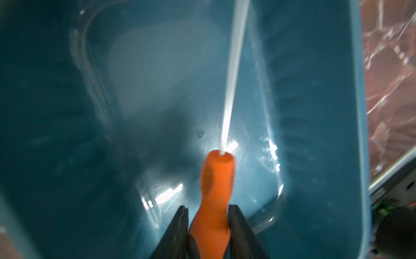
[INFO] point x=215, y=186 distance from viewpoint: 0.080 meters
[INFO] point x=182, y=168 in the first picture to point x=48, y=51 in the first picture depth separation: 0.043 meters
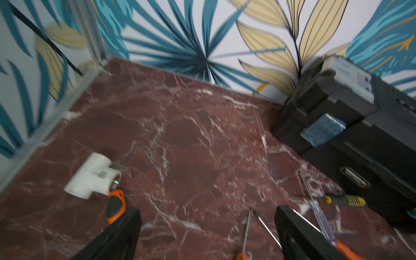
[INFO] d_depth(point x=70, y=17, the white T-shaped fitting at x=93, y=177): 0.122 meters
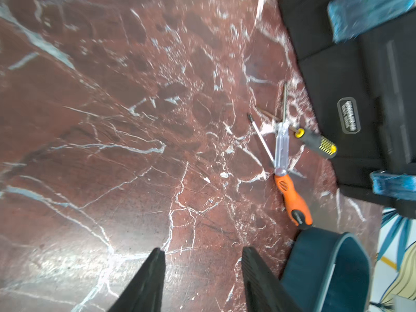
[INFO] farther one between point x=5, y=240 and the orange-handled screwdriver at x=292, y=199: the orange-handled screwdriver at x=292, y=199
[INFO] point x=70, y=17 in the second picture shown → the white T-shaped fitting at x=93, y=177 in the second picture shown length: 0.377 meters
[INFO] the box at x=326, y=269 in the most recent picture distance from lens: 0.248 meters
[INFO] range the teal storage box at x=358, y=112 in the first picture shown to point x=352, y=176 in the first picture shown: 0.039 meters
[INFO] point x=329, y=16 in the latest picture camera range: 0.228 meters
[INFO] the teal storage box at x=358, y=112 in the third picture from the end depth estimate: 0.079 meters
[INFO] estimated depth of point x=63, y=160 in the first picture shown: 0.075 meters
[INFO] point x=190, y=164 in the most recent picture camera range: 0.200 meters
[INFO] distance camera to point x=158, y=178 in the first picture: 0.121 meters
